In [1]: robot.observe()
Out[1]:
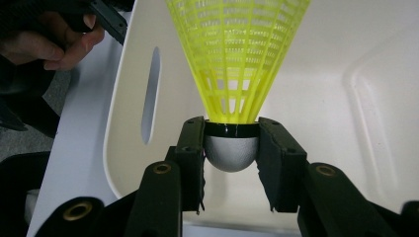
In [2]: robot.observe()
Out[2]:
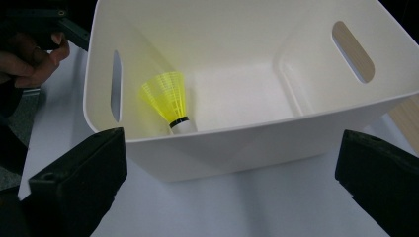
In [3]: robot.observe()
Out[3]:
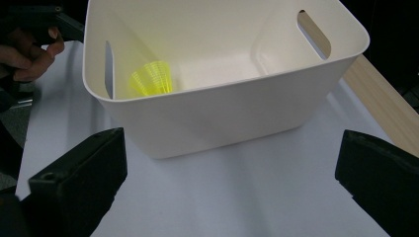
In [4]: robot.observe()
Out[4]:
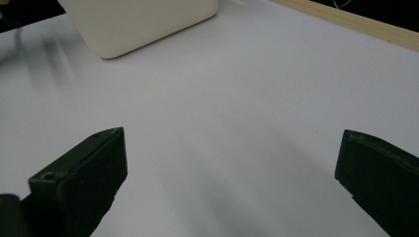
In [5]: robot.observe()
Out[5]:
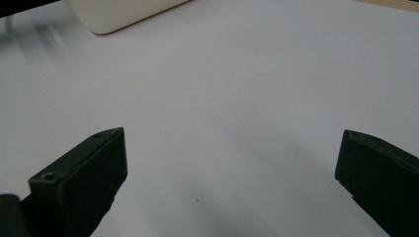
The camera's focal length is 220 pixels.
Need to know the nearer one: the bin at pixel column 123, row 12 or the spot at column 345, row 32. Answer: The spot at column 345, row 32.
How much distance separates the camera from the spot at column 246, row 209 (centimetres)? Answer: ~14.3 centimetres.
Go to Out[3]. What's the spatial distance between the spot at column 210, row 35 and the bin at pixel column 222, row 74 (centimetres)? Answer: ~6.5 centimetres.
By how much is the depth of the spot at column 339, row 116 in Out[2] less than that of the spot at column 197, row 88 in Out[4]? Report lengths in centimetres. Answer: 13.2 centimetres.
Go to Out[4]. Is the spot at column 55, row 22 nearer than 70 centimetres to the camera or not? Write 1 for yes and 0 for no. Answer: 1
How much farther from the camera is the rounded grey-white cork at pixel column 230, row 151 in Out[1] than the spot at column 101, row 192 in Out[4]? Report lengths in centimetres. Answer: 2.0 centimetres.
